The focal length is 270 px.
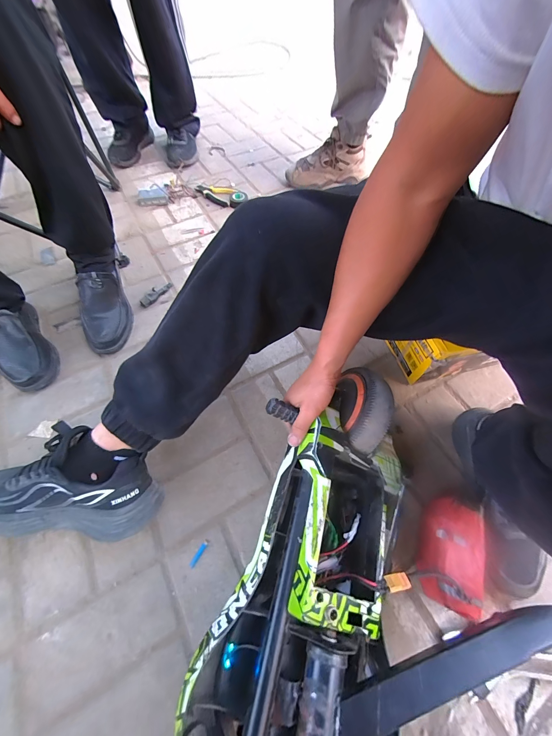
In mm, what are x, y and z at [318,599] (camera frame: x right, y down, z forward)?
(44, 242, 287)

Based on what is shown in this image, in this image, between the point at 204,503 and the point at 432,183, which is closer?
the point at 432,183

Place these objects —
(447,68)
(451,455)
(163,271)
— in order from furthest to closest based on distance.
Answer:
(163,271), (451,455), (447,68)

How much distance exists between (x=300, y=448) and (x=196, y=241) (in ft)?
2.23

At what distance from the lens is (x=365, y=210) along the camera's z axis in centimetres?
29.1

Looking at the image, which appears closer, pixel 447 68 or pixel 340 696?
pixel 447 68

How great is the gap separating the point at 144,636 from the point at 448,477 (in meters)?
0.52

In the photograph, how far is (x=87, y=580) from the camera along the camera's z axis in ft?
1.32

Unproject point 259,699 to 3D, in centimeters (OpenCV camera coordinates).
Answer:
(-1.5, 31.6, 26.1)

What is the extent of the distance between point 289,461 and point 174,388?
0.621 ft

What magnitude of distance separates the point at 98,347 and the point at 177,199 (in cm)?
57.4

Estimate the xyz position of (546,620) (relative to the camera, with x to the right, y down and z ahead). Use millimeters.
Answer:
(270, 252, 274)

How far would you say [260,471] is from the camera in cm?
48.1

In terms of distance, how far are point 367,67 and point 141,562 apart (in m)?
1.17

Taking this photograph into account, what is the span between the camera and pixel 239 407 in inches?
21.31

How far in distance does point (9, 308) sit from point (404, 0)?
1057mm

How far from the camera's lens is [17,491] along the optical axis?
370 mm

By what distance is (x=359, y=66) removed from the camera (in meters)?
0.69

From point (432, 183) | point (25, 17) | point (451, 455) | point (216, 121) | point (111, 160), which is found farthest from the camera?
point (216, 121)

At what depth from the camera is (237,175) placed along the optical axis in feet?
3.09

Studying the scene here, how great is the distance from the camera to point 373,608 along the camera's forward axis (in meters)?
0.31

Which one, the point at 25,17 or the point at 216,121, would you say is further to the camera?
the point at 216,121

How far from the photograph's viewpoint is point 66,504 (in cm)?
37.9
